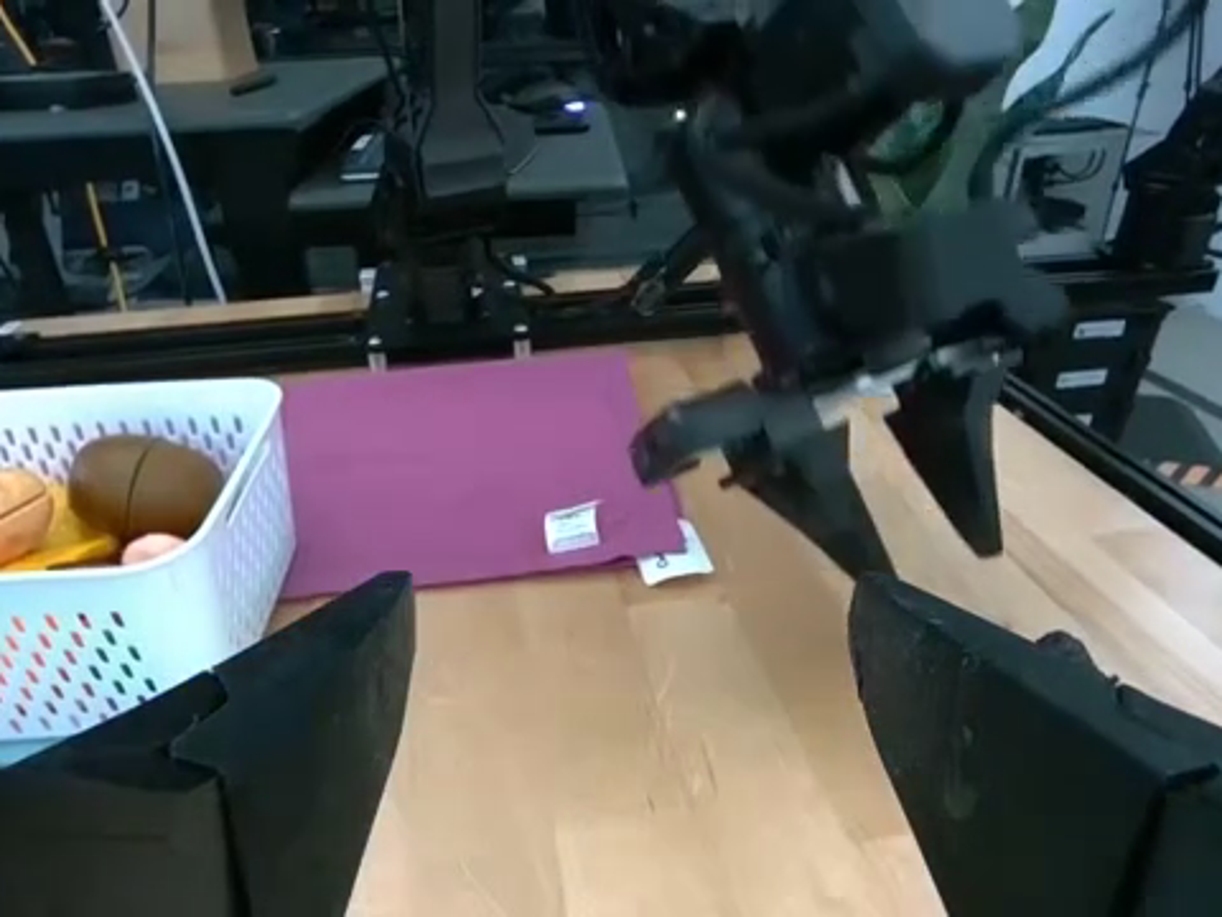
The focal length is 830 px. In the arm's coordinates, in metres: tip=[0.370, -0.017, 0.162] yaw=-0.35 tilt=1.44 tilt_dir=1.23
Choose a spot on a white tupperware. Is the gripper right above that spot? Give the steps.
White tupperware: at (21, 548)
Spot straight below the gripper: below the image
Gap right in the image ≈ -0.233 m
Gap up in the image ≈ 0.187 m
Image right, in the arm's axes = (cos(yaw), sin(yaw)) = (cos(-0.35), sin(-0.35)) = (0.939, -0.343)
Image up, in the arm's axes = (-sin(yaw), cos(yaw)) = (0.343, 0.939)
Move = gap right × image right + gap up × image up = -0.233 × (0.939, -0.343) + 0.187 × (0.343, 0.939) = (-0.155, 0.256) m
Goal = tip + move = (0.370, -0.017) + (-0.155, 0.256) = (0.215, 0.239) m
Distance to move = √((-0.155)² + 0.256²) = 0.299 m
Lined up (within 0.02 m)? 0.299 ≥ 0.02, so no
